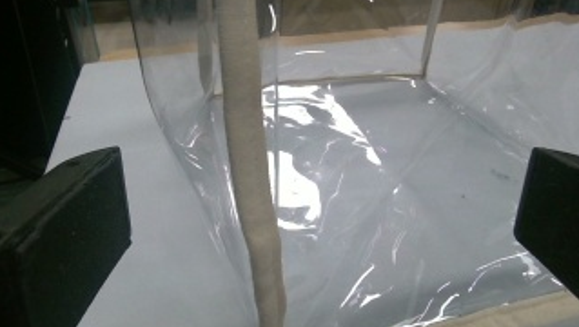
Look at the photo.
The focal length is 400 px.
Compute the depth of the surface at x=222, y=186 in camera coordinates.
Looks like 21.7 centimeters.
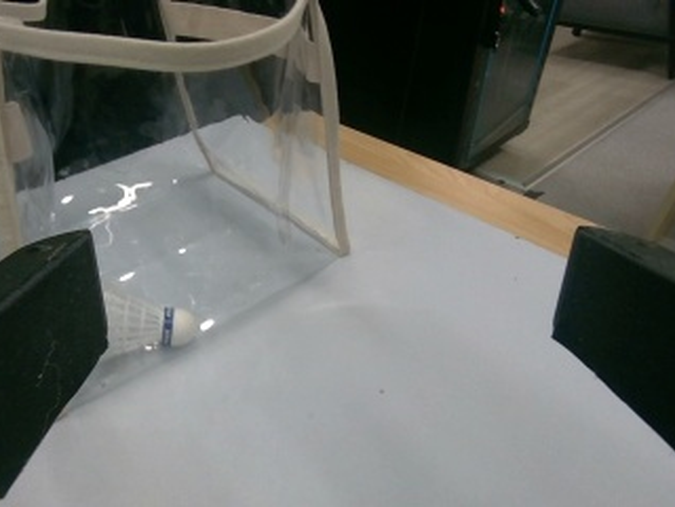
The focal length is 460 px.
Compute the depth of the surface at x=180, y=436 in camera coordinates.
Looks like 26.1 centimeters.
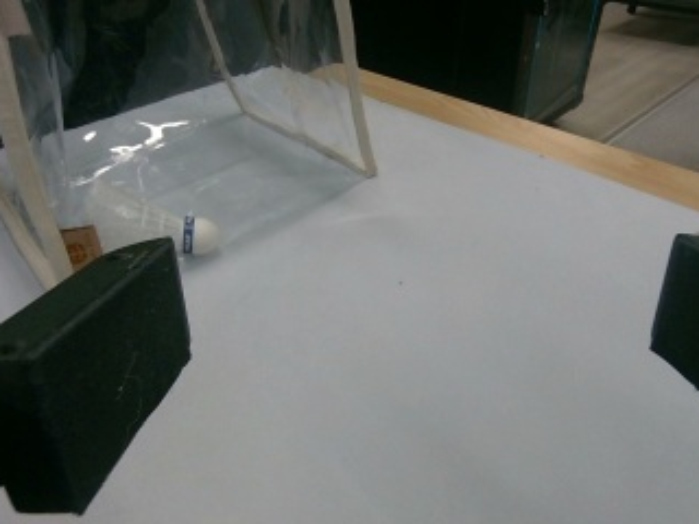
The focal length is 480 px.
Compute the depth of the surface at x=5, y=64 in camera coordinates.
Looks like 23.3 centimeters.
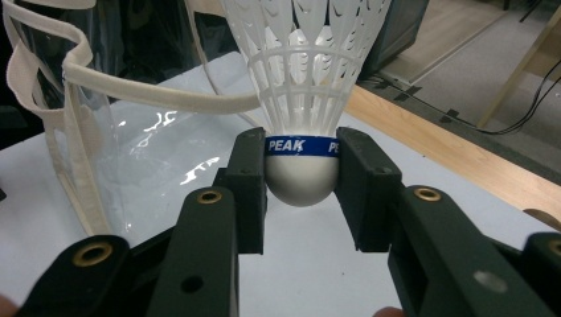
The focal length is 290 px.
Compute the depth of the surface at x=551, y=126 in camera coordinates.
Looks like 150.2 centimeters.
